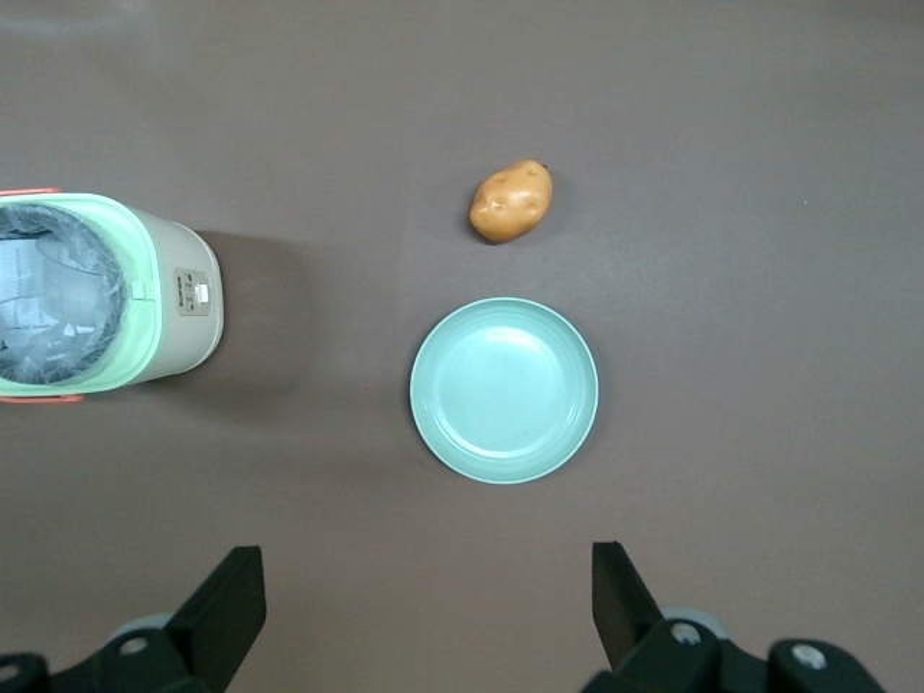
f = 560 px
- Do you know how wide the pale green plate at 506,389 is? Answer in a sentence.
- The physical width of the pale green plate at 506,389 comes out to 7.8in.
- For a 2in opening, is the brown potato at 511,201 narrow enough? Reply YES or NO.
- NO
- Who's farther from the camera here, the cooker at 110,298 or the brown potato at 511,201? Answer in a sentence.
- Of the cooker at 110,298 and the brown potato at 511,201, the one with the larger depth is the brown potato.
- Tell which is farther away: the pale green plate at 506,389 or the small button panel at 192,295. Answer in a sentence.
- Of the pale green plate at 506,389 and the small button panel at 192,295, the more distant from the viewpoint is the pale green plate.
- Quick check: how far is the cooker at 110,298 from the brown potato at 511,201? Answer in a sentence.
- The vector from the cooker at 110,298 to the brown potato at 511,201 has a length of 14.1in.
